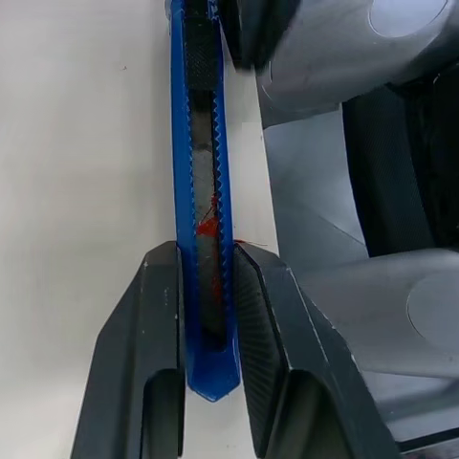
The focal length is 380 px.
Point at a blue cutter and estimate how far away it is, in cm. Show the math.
Location: (204, 201)
Endpoints: (174, 201), (229, 198)
Size in pixels = √((229 - 174)² + (201 - 198)²) = 55 px
Actual size ≈ 1.5 cm
Depth = focal length · actual size / size in pixels = 380 · 1.5 / 55 = 10.4 cm
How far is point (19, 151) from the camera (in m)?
0.109
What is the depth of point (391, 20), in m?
0.218
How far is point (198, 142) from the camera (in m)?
0.102
